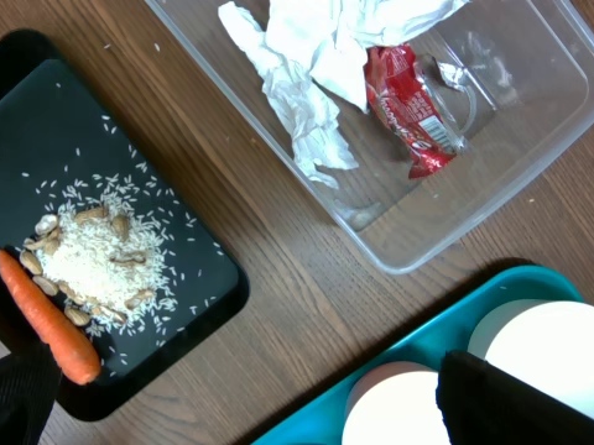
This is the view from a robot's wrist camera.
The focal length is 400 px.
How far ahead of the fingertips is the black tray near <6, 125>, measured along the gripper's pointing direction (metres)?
Approx. 0.261 metres.
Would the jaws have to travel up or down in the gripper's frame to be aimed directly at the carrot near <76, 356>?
Down.
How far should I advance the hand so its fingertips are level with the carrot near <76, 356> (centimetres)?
Approx. 17.4 centimetres.
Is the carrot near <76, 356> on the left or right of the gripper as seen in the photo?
Left.
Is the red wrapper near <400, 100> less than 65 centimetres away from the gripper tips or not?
Yes.
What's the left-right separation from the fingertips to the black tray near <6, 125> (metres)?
Left: 0.201 metres.
